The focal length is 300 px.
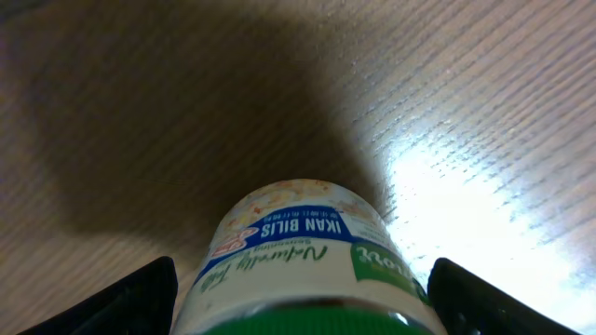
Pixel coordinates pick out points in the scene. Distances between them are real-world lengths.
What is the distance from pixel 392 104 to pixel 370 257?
5.5cm

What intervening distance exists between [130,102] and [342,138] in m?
0.07

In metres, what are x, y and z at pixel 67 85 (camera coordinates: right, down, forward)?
(-0.076, -0.027, 0.098)

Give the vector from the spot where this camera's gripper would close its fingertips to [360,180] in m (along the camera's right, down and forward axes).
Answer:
(0.023, -0.029, 0.017)

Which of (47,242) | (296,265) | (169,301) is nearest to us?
(296,265)

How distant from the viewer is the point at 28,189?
10.9 centimetres

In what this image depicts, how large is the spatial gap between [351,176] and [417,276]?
55mm

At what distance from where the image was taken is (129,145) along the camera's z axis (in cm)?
10.5

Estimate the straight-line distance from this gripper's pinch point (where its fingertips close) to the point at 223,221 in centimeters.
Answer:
3.1

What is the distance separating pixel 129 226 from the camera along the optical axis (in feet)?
0.38

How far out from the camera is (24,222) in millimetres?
113

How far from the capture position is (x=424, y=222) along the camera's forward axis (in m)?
0.12

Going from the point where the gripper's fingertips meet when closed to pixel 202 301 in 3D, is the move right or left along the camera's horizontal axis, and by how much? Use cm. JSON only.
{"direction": "left", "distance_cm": 2.0}

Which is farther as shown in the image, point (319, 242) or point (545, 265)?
point (545, 265)

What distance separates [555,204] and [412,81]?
7.8cm

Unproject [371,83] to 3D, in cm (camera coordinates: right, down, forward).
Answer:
(2.4, -2.8, 10.1)

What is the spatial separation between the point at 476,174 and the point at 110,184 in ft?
0.44

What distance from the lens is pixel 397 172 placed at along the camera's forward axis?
11.1 cm

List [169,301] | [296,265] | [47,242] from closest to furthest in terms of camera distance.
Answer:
[296,265], [169,301], [47,242]

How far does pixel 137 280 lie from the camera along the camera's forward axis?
76 mm

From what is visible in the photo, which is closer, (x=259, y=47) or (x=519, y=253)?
(x=259, y=47)

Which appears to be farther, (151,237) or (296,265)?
(151,237)

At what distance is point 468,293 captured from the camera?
0.07 metres

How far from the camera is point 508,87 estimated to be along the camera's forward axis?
102 millimetres

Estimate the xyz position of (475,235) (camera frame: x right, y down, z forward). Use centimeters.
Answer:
(7.0, 2.7, 12.1)

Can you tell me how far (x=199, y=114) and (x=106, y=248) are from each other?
6.7 cm

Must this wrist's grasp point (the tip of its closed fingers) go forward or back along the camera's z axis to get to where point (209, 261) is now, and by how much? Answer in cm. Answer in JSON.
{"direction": "back", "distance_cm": 1.8}
